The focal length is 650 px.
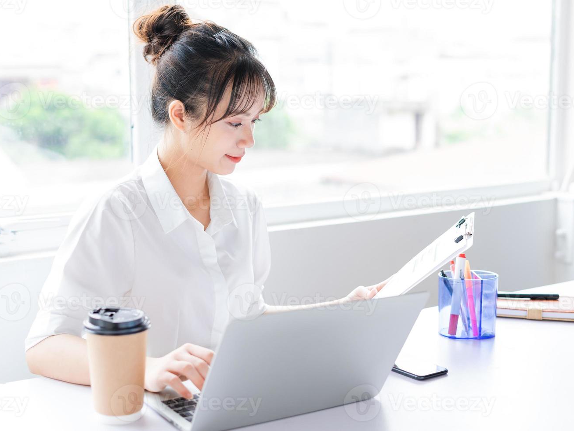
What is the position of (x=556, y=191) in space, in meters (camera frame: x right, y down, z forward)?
(1.27, -0.11, 3.08)

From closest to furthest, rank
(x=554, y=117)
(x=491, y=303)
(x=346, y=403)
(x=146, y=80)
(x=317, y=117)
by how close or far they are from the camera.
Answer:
1. (x=346, y=403)
2. (x=491, y=303)
3. (x=146, y=80)
4. (x=317, y=117)
5. (x=554, y=117)

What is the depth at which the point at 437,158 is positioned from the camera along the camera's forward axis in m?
2.81

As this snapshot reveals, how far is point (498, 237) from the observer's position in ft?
8.99

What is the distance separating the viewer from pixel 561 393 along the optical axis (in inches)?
40.9

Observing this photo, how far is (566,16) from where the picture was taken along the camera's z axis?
121 inches

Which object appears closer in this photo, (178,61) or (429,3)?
(178,61)

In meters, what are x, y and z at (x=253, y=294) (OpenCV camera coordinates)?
(-0.08, 0.19, 1.55)

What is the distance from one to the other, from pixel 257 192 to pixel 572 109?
5.59 ft

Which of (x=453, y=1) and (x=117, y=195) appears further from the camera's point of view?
(x=453, y=1)

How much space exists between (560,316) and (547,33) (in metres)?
2.06

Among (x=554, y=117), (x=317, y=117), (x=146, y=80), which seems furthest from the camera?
(x=554, y=117)

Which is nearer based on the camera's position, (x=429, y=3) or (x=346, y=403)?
(x=346, y=403)

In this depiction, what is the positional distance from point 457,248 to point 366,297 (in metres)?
0.33

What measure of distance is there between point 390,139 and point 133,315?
1939mm

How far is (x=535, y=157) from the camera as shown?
312 cm

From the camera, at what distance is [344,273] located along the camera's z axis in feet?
7.61

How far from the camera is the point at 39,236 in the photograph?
1835 mm

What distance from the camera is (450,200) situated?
107 inches

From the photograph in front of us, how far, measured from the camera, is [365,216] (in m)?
2.45

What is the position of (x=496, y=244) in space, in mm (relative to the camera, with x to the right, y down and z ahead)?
(879, 123, 2742)

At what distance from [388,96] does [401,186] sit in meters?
0.37

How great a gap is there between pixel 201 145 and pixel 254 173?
0.92 meters
